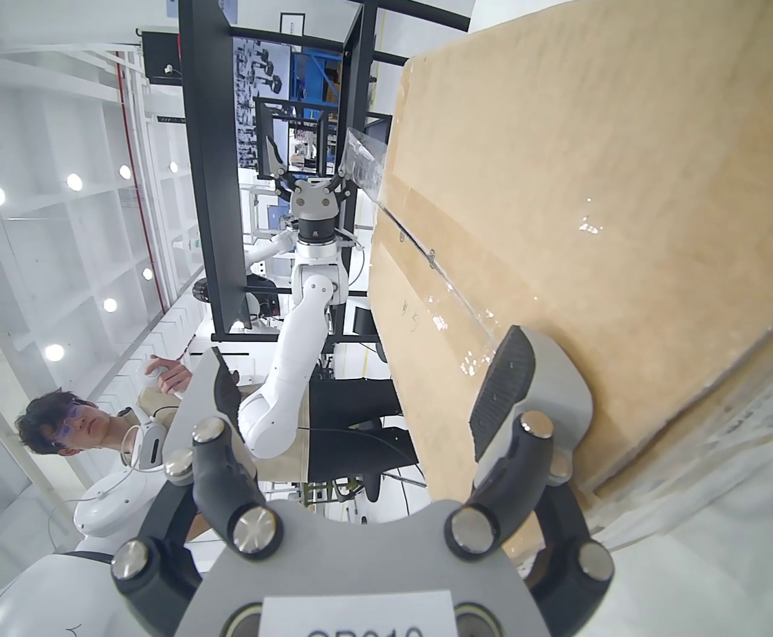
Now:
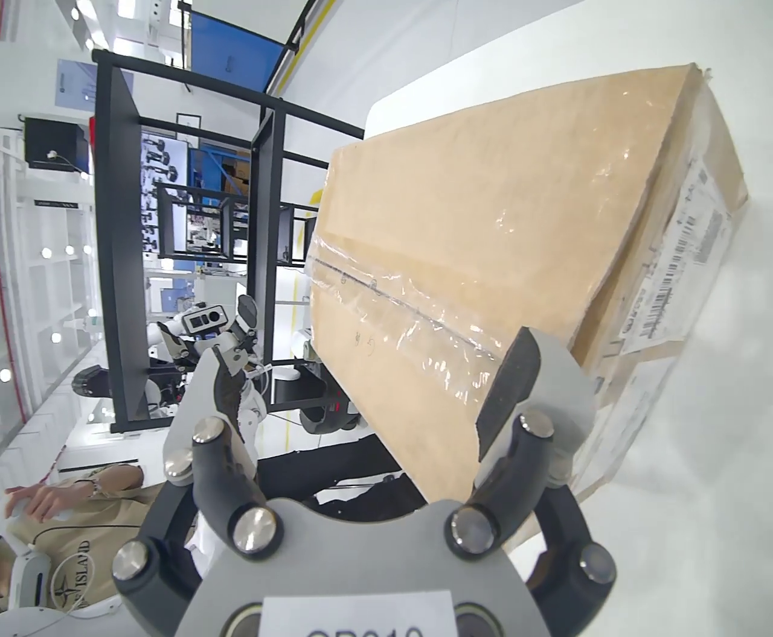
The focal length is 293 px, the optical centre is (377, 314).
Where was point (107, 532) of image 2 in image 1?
hidden
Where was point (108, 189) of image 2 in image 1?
[197, 110]
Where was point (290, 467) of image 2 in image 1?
[355, 387]
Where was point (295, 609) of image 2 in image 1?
on the gripper
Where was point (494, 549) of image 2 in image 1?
on the gripper
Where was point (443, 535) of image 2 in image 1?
on the gripper
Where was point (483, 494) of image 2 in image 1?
on the gripper
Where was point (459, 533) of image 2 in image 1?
on the gripper
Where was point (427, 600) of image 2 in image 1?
on the gripper
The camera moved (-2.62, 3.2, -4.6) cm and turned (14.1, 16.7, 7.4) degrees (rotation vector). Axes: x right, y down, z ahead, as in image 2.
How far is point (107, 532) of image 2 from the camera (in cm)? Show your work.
Same point in image 1: hidden, so can't triangulate
Depth ≈ 63.3 cm
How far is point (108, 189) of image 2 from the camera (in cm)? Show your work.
Same point in image 1: (197, 110)
Lens distortion: too large to triangulate
Depth ≈ 54.9 cm
